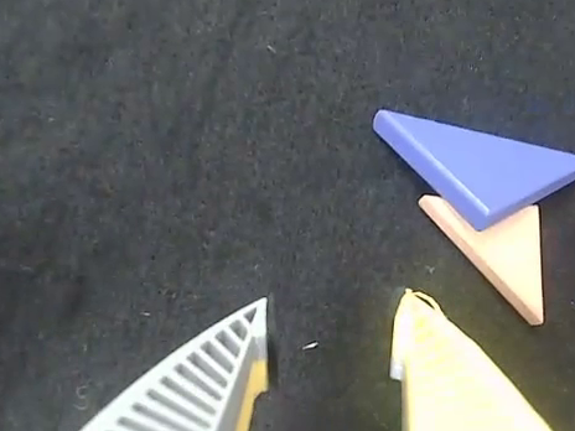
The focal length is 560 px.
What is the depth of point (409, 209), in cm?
17.1
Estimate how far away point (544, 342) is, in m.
0.165
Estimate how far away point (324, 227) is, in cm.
16.9
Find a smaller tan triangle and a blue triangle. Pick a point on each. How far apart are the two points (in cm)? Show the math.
Smaller tan triangle: at (496, 256), depth ~ 16.5 cm
Blue triangle: at (483, 164), depth ~ 16.8 cm
Gap across the image ~ 2.8 cm
Depth gap = 16.8 - 16.5 = 0.3 cm
Total distance = sqrt(gap across the image**2 + depth gap**2) = sqrt(2.8**2 + 0.3**2) = 2.8 cm
